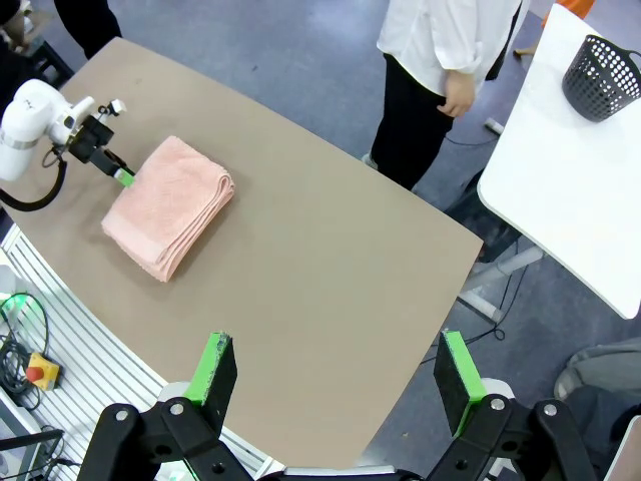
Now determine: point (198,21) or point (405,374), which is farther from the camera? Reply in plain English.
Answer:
Point (198,21) is deeper.
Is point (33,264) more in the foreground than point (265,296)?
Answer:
No
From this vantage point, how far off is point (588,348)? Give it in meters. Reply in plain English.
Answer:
The camera is 1.412 m from point (588,348).
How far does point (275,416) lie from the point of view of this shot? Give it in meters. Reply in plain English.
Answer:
Approximately 0.613 m.
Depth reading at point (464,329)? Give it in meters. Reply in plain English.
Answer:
The depth is 1.577 m.
